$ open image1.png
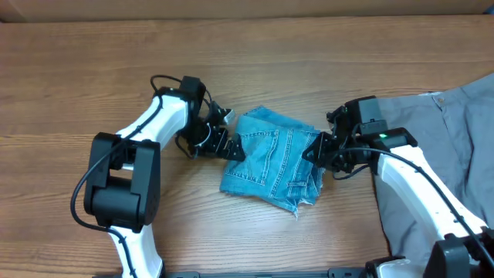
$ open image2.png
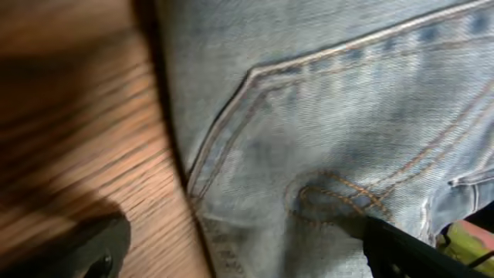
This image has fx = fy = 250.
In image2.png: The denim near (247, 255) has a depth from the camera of 12.4 centimeters.
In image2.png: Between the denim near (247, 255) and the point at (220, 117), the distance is 7.3 centimeters.
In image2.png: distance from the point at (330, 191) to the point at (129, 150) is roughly 8.7 centimeters
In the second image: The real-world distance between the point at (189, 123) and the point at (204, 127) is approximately 0.6 centimeters.
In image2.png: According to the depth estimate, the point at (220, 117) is 9.3 centimeters from the camera.
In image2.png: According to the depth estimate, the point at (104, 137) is 8.0 centimeters from the camera.
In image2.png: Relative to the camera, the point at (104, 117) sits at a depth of 7.8 centimeters.
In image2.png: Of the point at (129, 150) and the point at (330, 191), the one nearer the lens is the point at (129, 150).
